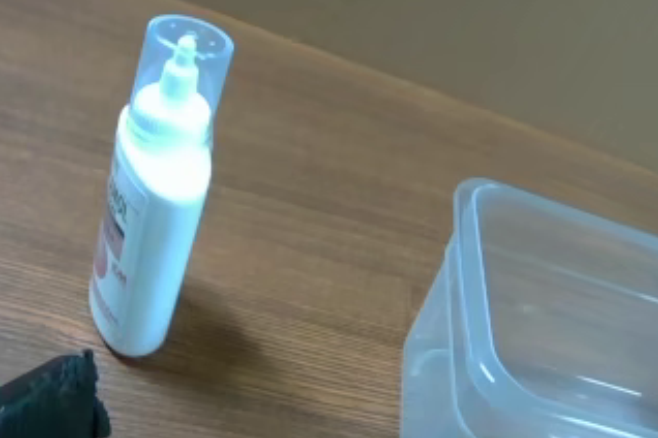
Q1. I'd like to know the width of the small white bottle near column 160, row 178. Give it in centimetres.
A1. I'd estimate 3.4 cm.

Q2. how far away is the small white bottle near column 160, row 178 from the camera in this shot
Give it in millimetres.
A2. Its depth is about 235 mm.

